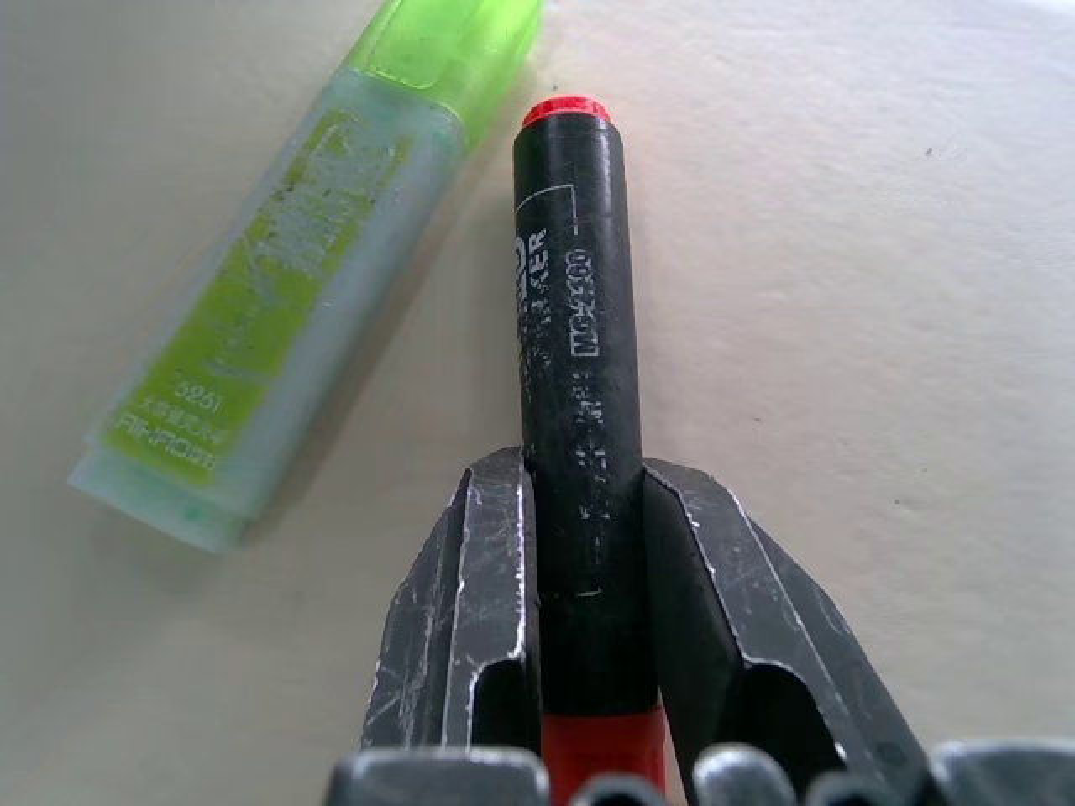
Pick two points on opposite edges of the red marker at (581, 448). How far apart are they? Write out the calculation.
Physical size ≈ 1.6 cm
Endpoints: (524, 452), (640, 445)
Apparent size = sqrt((640 - 524)^2 + (452 - 445)^2) = 116 px
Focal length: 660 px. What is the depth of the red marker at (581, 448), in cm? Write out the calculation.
Distance = focal length * physical size / apparent size = 660 * 1.6 / 116 = 9.1 cm
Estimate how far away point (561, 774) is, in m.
0.081
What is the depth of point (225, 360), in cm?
9.7
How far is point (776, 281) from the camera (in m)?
0.115
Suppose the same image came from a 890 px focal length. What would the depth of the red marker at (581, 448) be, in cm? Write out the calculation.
Distance = focal length * physical size / apparent size = 890 * 1.6 / 116 = 12.3 cm
